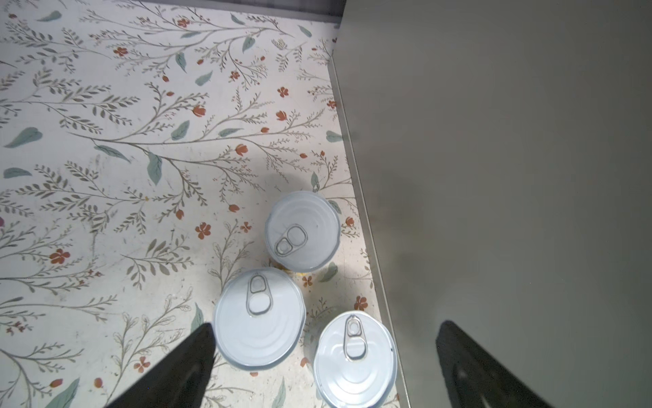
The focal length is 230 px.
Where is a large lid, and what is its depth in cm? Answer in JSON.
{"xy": [302, 225], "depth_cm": 22.3}
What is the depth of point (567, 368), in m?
0.11
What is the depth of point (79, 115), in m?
0.27
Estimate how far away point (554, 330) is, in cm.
11.3
